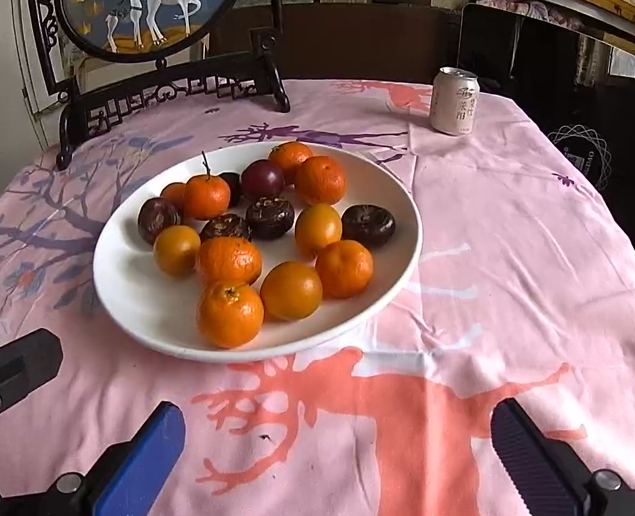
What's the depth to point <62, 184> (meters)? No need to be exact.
It's about 0.43 meters away.
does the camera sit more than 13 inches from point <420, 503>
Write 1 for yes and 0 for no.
0
